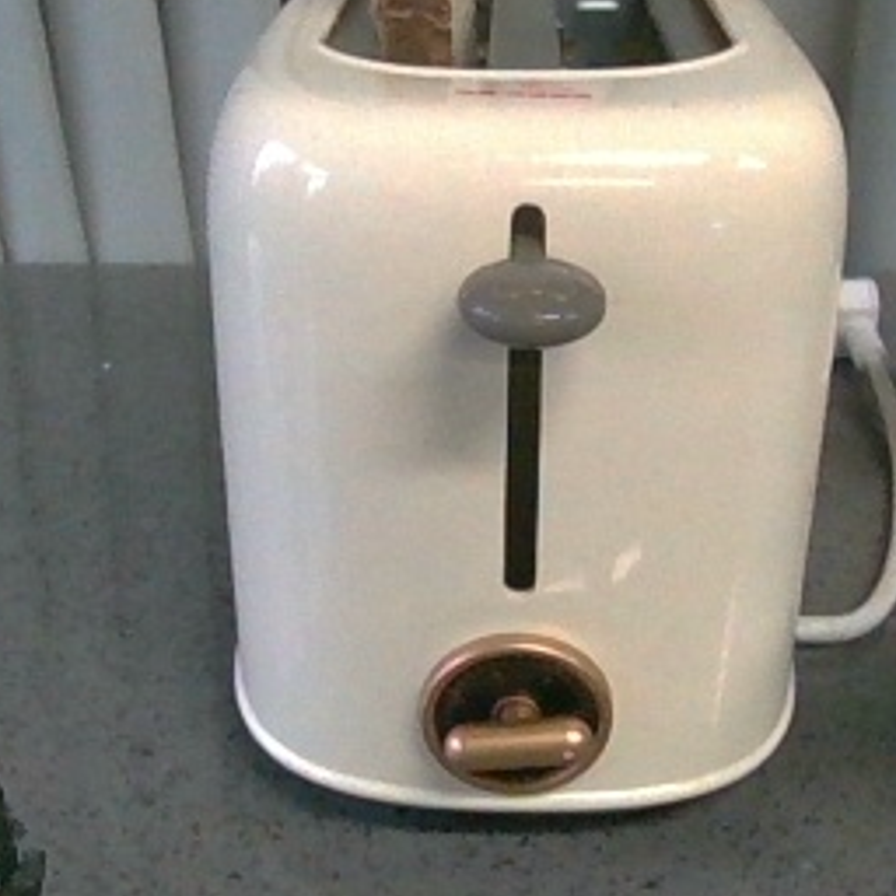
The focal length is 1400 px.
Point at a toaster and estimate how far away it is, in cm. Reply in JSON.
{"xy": [526, 285], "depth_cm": 22.8}
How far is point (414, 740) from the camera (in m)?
0.296
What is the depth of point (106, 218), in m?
0.636
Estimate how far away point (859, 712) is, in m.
0.357
